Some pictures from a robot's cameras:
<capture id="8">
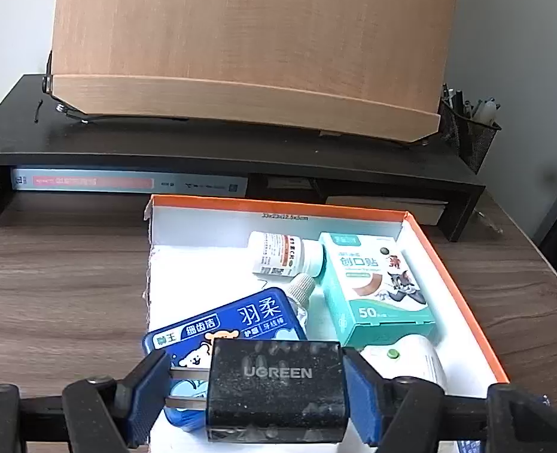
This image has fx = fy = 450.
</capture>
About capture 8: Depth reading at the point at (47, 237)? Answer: 343 mm.
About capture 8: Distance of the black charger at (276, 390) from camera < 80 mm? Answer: No.
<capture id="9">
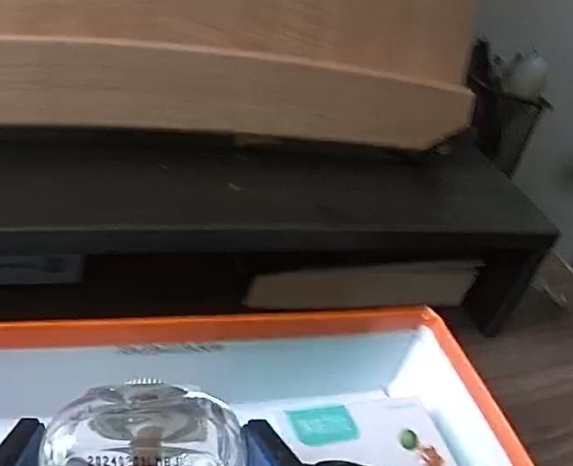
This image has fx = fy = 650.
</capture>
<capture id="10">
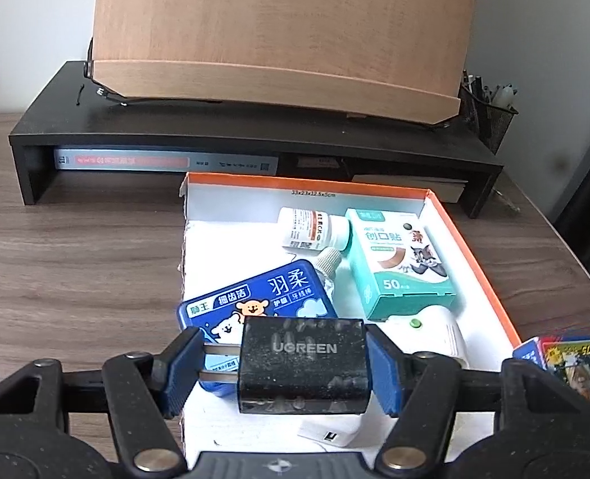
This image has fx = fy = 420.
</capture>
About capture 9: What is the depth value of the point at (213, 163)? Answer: 266 mm.
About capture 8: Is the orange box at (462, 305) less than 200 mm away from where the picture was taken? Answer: No.
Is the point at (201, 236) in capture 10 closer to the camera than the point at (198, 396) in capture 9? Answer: No.
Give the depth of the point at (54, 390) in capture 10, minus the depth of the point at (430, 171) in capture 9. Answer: -253 mm.
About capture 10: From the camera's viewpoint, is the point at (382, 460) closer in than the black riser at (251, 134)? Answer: Yes.
